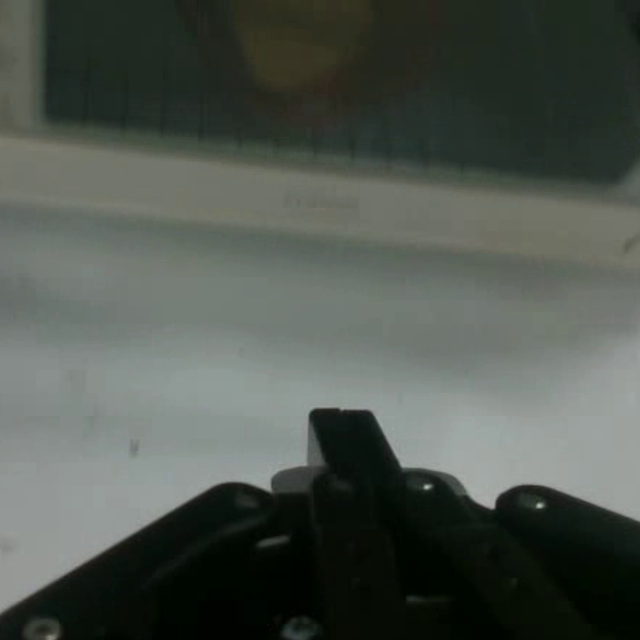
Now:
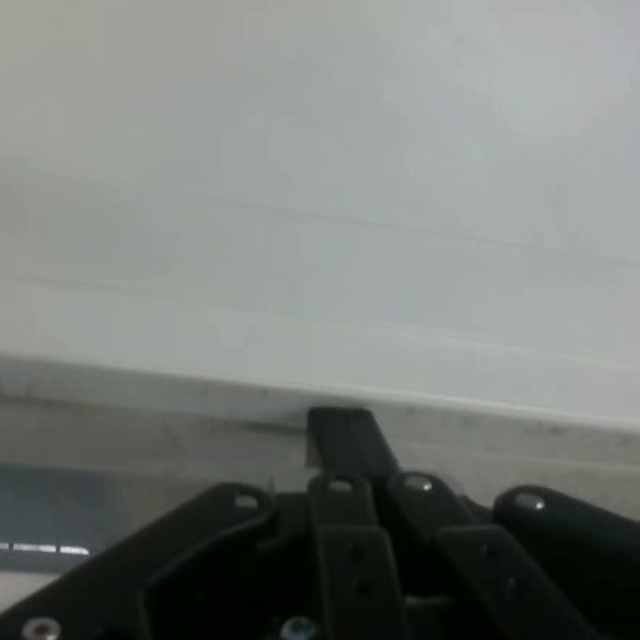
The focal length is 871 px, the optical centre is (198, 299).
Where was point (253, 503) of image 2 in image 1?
moved
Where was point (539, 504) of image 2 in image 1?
moved
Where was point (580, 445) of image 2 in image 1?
out of view
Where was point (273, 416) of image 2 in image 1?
out of view
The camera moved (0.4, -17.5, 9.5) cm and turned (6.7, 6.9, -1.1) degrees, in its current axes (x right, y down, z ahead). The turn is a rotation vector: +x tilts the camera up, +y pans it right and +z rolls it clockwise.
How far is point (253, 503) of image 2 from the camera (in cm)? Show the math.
In image 1: it moved, so can't triangulate
Depth ~ 13.2 cm
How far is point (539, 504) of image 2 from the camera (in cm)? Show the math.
In image 1: it moved, so can't triangulate
Depth ~ 13.6 cm
